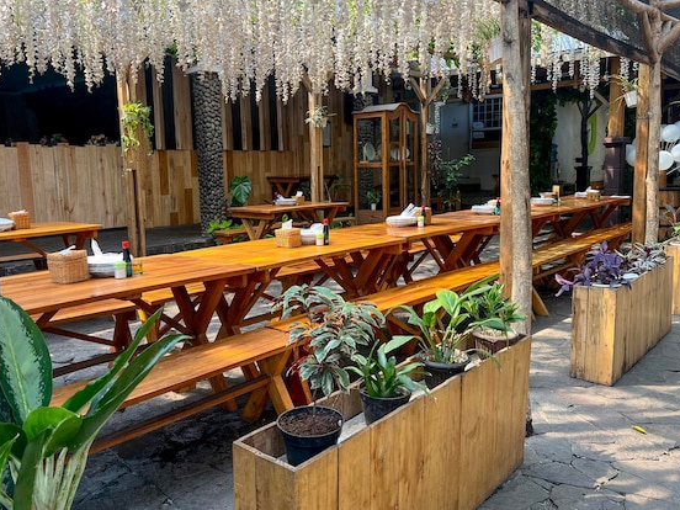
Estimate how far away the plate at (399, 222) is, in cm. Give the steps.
Edges: (385, 221), (416, 221)
Real span ≈ 24.7 cm
Span in the image = 416 − 385 = 31 px
Focal length ≈ 570 px
Distance = focal length × real span / span in the image = 570 × 24.7 / 31 = 454.2 cm
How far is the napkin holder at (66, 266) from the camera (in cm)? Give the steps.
Edges: (47, 266), (88, 266)
Real span ≈ 18.5 cm
Span in the image = 88 − 47 = 41 px
Distance = focal length × real span / span in the image = 570 × 18.5 / 41 = 257.2 cm
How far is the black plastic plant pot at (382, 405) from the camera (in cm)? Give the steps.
Edges: (360, 398), (411, 395)
Real span ≈ 15.2 cm
Span in the image = √((411 − 360)² + (398 − 395)²) = 51 px
Distance = focal length × real span / span in the image = 570 × 15.2 / 51 = 169.9 cm
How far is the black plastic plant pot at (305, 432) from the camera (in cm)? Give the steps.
Edges: (276, 424), (342, 424)
Real span ≈ 17.3 cm
Span in the image = 342 − 276 = 66 px
Distance = focal length × real span / span in the image = 570 × 17.3 / 66 = 149.4 cm
